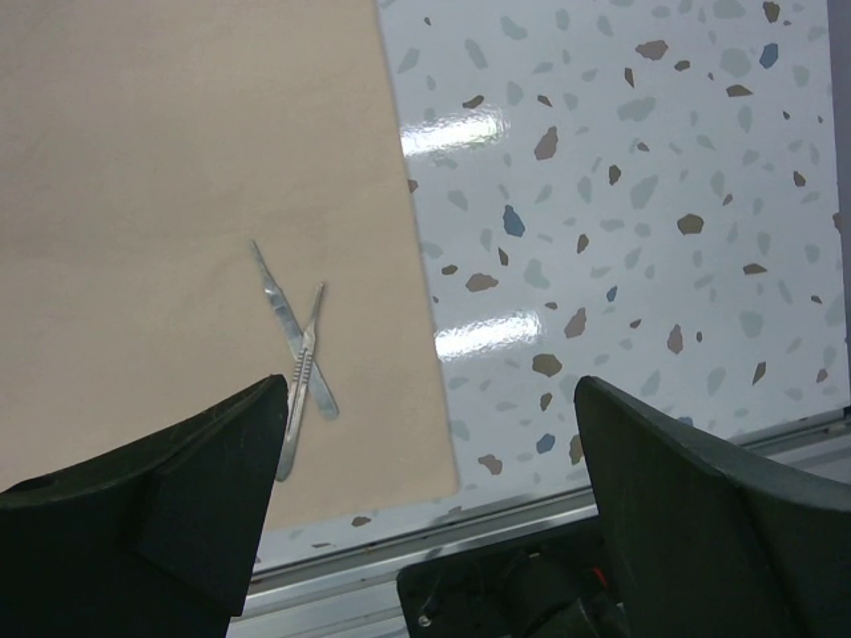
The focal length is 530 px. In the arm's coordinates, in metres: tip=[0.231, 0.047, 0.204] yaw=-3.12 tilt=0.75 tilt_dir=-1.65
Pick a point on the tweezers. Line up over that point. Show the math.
Tweezers: pixel (326, 404)
Spot straight below the gripper: (406, 315)
Offset right in the image ≈ -0.052 m
Offset up in the image ≈ -0.059 m
Image right, in the arm's axes = (cos(yaw), sin(yaw)) = (cos(-3.12), sin(-3.12)) = (-1.000, -0.022)
Image up, in the arm's axes = (-sin(yaw), cos(yaw)) = (0.022, -1.000)
Move = offset right × image right + offset up × image up = -0.052 × (-1.000, -0.022) + (-0.059) × (0.022, -1.000) = (0.051, 0.060) m
New position = tip + move = (0.231, 0.047) + (0.051, 0.060) = (0.282, 0.107) m
Length of the move = √(0.051² + 0.060²) = 0.079 m
Lined up already (within 0.02 m)? 0.079 ≥ 0.02, so no
